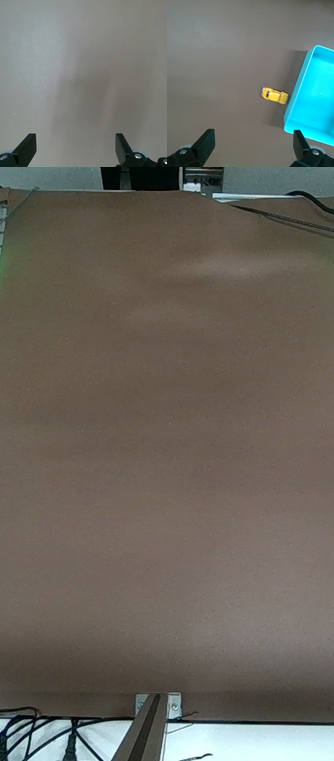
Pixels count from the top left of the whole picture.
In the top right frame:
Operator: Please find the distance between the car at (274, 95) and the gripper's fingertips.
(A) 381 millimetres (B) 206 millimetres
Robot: A
